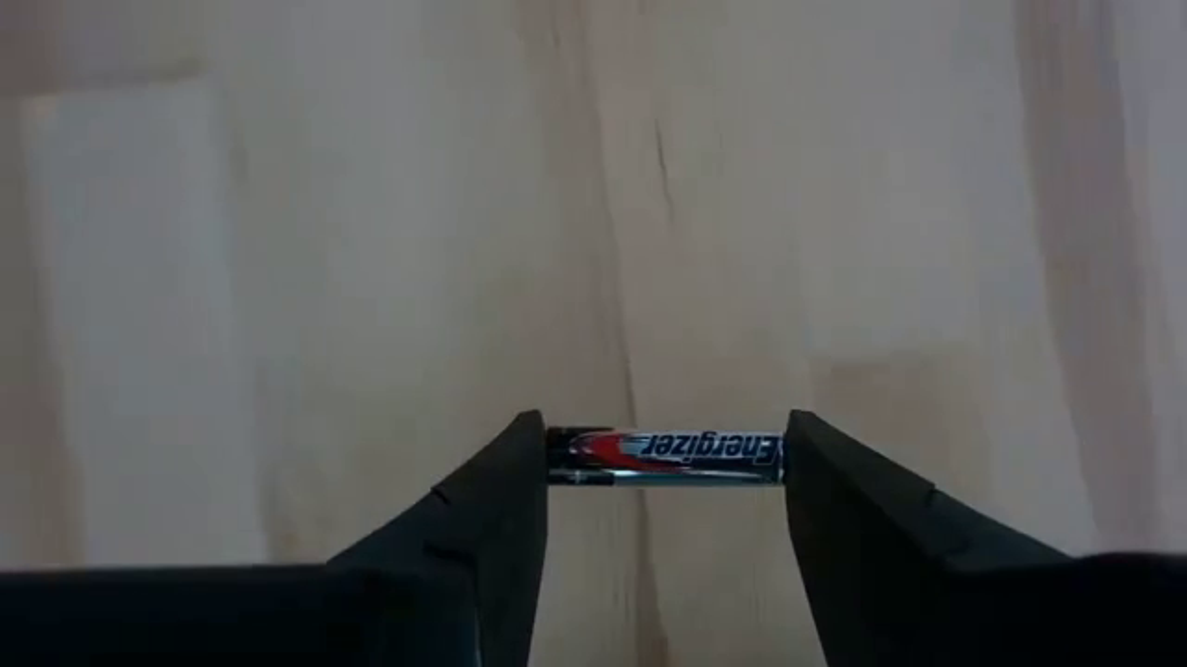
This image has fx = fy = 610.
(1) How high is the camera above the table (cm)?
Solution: about 14.7 cm
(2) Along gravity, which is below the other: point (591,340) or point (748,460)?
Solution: point (591,340)
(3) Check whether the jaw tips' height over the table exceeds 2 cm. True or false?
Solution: true
